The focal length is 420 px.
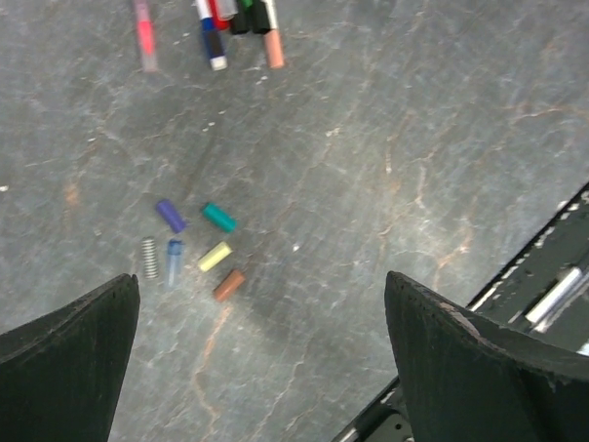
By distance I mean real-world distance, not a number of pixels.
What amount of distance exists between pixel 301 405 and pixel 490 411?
1.142 feet

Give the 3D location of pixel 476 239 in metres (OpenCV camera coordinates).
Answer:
(0.172, 0.018, 0.414)

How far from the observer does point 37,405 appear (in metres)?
0.078

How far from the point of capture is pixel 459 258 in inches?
16.25

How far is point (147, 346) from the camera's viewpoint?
0.369 metres

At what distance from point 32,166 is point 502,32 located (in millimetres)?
435

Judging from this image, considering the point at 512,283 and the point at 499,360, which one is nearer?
the point at 499,360

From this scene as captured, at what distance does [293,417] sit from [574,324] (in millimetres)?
296

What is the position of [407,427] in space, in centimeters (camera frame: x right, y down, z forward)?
(10.7, 19.9, 40.9)

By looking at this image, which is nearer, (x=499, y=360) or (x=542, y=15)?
(x=499, y=360)

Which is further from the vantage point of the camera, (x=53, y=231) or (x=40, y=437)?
(x=53, y=231)

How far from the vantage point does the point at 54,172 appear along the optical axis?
34.3 centimetres

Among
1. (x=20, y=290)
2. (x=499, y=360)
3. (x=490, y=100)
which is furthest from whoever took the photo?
(x=490, y=100)

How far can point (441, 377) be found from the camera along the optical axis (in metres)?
0.102

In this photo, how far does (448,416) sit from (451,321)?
0.022 m

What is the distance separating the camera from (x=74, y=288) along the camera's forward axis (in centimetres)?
35.4

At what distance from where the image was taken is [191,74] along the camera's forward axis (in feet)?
1.169

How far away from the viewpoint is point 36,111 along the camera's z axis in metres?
0.337

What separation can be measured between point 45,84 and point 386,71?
294mm

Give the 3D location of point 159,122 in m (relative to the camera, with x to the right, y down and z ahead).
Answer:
(-0.116, -0.084, 0.355)

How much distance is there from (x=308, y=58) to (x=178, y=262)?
213mm

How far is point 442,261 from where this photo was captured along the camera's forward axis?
1.344 feet

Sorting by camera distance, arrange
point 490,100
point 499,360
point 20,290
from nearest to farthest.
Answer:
1. point 499,360
2. point 20,290
3. point 490,100
